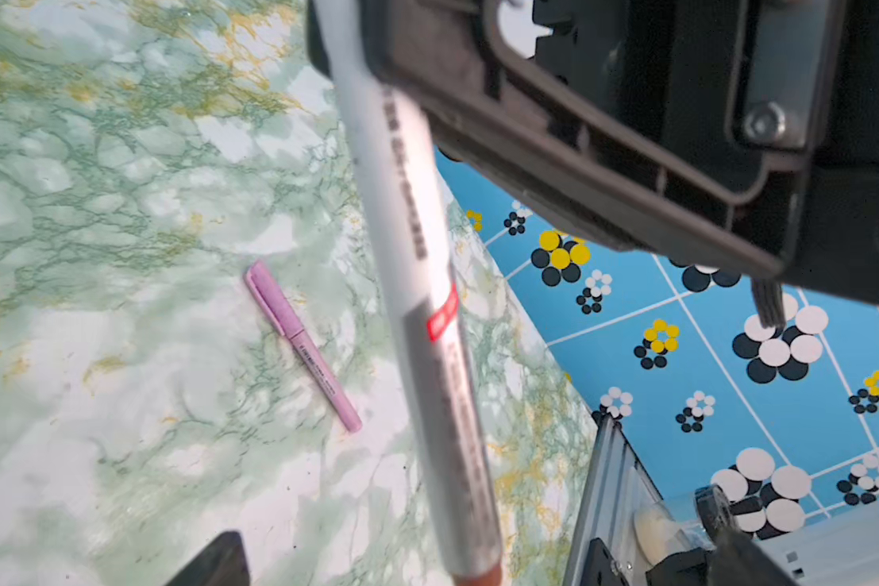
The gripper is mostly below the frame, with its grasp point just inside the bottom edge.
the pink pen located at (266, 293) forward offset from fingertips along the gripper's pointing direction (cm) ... 26.6
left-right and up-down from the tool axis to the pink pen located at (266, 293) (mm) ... left: 146, then down: 107
